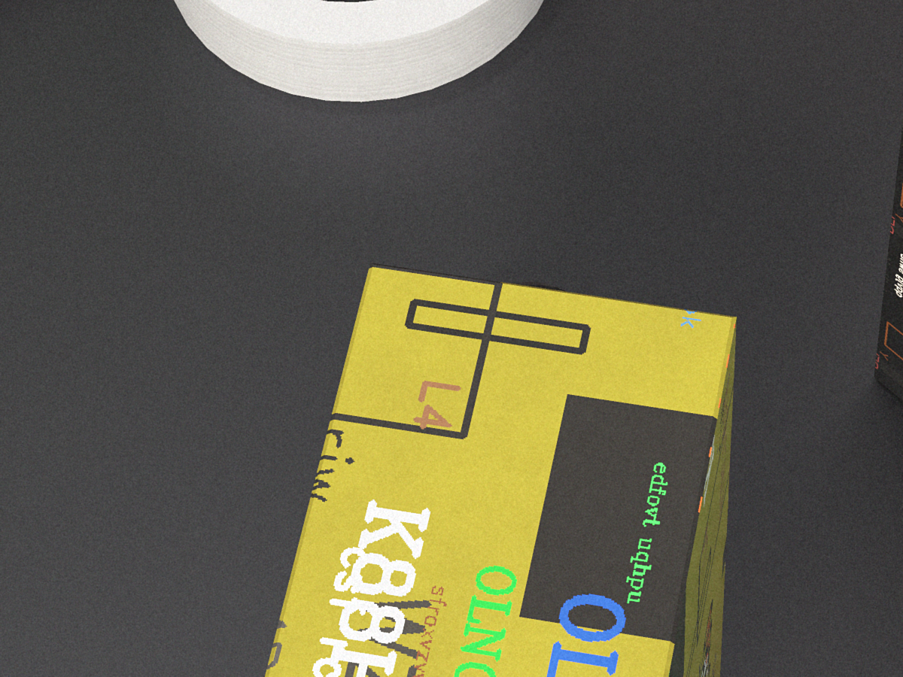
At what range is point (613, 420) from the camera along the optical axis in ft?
2.076

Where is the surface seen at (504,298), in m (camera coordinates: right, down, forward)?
(0.010, -0.007, 0.647)

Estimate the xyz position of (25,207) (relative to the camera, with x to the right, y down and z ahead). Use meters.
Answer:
(-0.103, -0.032, 0.852)

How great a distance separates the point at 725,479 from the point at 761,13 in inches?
8.60

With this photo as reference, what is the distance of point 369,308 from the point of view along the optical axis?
648mm

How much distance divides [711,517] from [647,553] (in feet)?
0.140

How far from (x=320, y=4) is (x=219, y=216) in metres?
0.057

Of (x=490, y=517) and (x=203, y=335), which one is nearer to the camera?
(x=490, y=517)

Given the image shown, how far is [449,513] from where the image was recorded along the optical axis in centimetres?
62.4

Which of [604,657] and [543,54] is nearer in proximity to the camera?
[604,657]

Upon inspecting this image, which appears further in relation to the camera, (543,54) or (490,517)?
(543,54)

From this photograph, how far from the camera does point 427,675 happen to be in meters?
0.608

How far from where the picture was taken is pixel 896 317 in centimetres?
78.8

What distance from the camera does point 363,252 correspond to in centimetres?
84.1

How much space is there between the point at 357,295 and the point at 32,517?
0.094 meters

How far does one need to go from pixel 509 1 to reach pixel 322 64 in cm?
4.9

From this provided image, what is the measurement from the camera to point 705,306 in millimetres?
829

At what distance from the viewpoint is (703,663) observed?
70.2 cm

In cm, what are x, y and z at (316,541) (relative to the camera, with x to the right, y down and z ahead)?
(-2.4, 3.6, 62.2)

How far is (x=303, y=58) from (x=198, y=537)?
0.126 m

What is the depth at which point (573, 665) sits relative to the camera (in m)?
0.607
